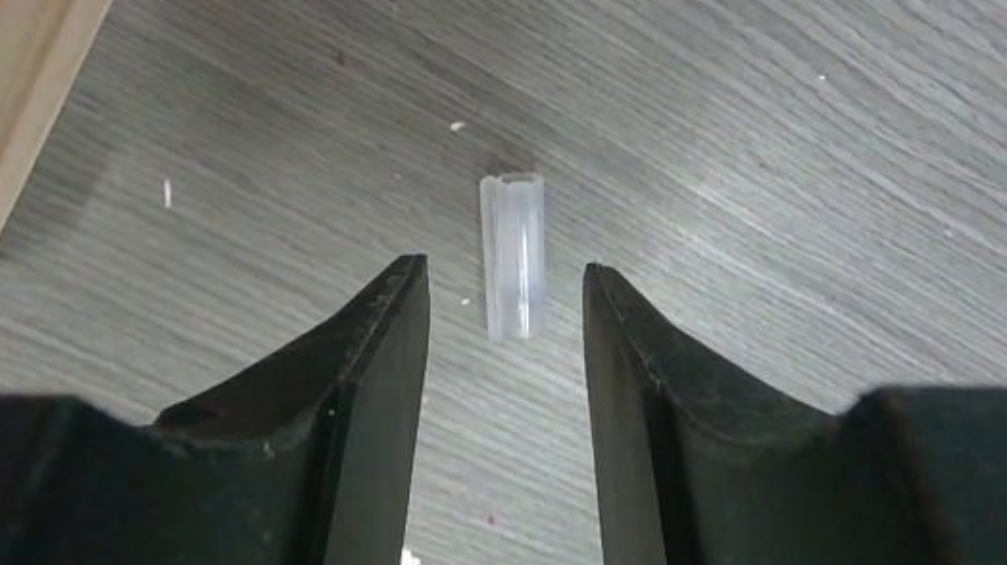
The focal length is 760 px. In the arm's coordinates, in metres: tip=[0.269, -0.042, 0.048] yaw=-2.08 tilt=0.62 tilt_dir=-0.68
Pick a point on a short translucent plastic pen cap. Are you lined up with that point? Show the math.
Short translucent plastic pen cap: at (510, 196)
Where the gripper would land if lowered straight down: (486, 221)
Gap right in the picture ~ 0.006 m
Gap up in the picture ~ 0.007 m
Picture right, in the arm's axes = (cos(yaw), sin(yaw)) = (cos(-2.08), sin(-2.08)) = (-0.487, -0.873)
Picture up, in the arm's axes = (-sin(yaw), cos(yaw)) = (0.873, -0.487)
Move = gap right * picture right + gap up * picture up = 0.006 * (-0.487, -0.873) + 0.007 * (0.873, -0.487) = (0.003, -0.009) m
Goal = tip + move = (0.269, -0.042) + (0.003, -0.009) = (0.272, -0.051) m
Length of the move = sqrt(0.003**2 + (-0.009)**2) = 0.009 m
Lined up (within 0.02 m)? 0.009 < 0.02, so yes
